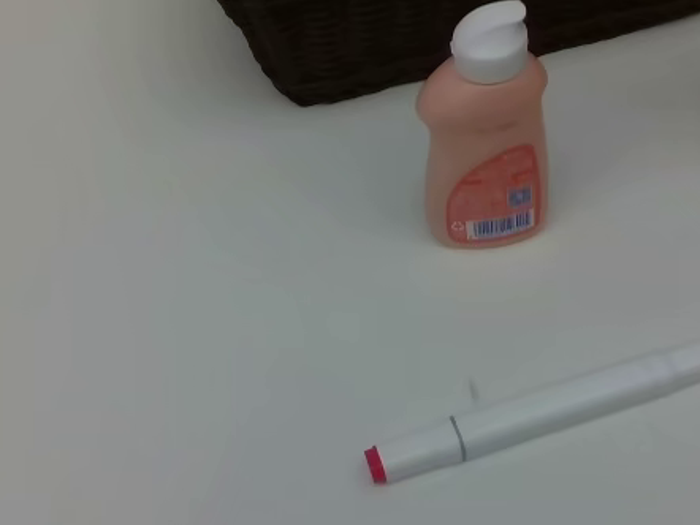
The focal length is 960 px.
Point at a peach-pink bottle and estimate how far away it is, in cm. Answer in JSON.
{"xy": [479, 101], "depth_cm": 37.6}
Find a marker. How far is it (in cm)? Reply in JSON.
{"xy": [466, 437], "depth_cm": 37.9}
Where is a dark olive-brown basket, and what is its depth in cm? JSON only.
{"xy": [342, 21], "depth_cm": 46.1}
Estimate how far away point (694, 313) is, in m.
0.41
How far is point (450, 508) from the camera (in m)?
0.37
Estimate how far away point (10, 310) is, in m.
0.45
